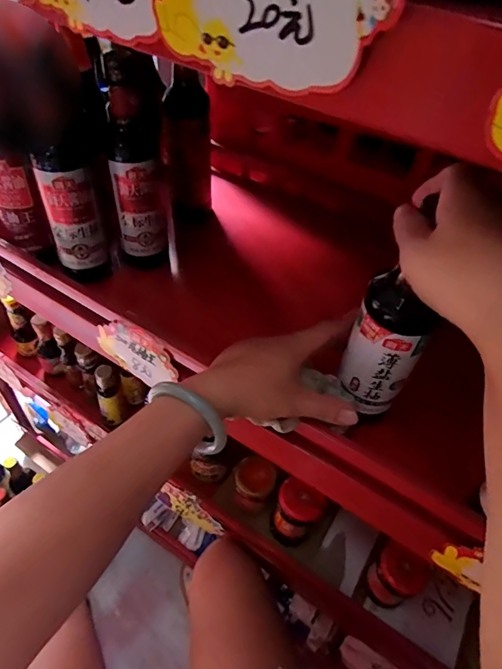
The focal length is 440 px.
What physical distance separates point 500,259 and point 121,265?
481mm

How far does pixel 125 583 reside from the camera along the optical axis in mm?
1011

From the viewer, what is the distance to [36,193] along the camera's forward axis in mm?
503

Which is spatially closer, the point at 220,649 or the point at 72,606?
the point at 72,606

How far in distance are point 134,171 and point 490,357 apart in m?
0.42

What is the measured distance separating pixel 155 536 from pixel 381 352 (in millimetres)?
858

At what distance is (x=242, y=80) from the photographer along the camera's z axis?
0.23 meters

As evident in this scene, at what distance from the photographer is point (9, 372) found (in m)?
0.88

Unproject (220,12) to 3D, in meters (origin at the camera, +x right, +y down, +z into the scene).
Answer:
(-0.015, -0.153, 0.208)

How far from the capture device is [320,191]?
0.71 meters

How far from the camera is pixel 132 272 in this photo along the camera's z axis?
0.61m

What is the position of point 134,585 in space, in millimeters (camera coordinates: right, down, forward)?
(-270, 581, 1017)

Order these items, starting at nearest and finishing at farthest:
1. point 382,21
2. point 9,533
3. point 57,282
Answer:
point 382,21 < point 9,533 < point 57,282

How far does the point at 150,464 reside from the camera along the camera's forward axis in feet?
1.09

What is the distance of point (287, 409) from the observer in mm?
379

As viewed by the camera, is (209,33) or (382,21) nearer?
(382,21)

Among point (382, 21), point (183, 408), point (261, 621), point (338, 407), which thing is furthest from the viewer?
point (261, 621)

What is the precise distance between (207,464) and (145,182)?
1.493ft

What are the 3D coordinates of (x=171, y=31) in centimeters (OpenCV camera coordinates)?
(-4.2, -15.9, 23.0)

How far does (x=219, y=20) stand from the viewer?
0.21m

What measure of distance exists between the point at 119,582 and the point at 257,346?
0.88 meters

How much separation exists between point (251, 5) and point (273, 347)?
0.26 meters

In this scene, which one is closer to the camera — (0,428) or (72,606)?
(72,606)
